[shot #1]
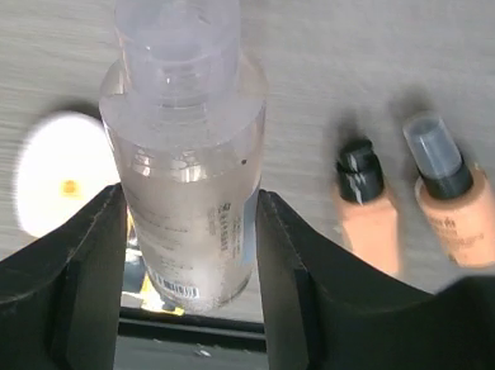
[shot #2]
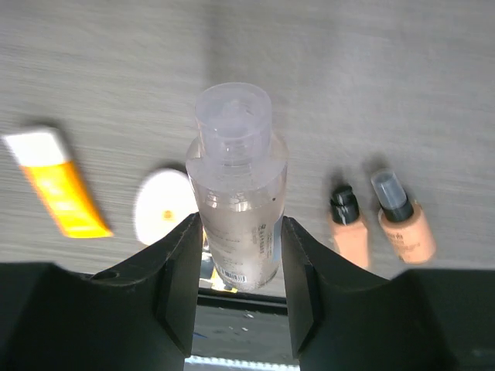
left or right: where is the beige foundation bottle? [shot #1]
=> right
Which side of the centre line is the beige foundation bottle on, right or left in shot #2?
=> right
